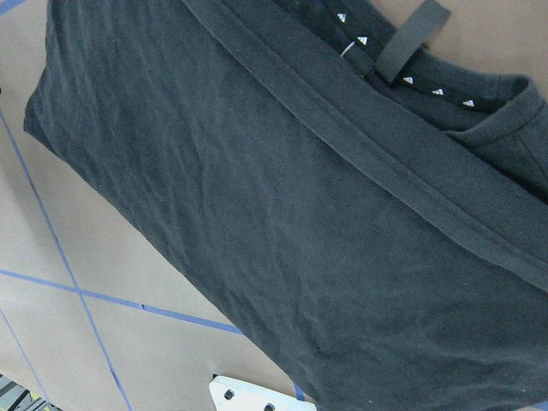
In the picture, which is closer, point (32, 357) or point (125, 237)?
point (125, 237)

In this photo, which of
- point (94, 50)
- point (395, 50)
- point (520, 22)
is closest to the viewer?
point (520, 22)

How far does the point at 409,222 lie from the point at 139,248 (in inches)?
13.21

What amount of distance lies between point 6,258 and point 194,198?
21.49 inches

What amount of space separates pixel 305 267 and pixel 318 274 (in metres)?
0.014

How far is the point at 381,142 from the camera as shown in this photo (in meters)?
0.268

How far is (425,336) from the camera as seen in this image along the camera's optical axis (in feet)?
1.002

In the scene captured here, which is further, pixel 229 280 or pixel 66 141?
pixel 66 141

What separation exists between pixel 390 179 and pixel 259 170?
0.111 metres

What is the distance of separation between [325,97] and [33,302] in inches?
28.34

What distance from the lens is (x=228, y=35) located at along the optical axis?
299mm

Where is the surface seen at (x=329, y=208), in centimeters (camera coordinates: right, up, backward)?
(4.2, -0.3, -31.0)

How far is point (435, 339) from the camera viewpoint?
0.302 metres

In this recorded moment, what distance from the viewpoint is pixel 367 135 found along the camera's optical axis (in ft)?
0.892

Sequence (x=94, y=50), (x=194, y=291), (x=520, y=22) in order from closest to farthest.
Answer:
(x=520, y=22)
(x=94, y=50)
(x=194, y=291)

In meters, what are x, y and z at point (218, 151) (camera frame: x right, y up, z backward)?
(-0.049, 0.047, -0.347)

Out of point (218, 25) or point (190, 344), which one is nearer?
point (218, 25)

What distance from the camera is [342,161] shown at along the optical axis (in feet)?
0.951

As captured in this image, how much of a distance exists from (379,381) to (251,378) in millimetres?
186

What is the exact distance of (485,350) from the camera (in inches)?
11.18

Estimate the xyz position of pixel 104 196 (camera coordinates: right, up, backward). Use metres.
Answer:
(-0.201, 0.009, -0.465)

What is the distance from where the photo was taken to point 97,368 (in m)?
0.711

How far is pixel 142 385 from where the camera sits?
640 mm
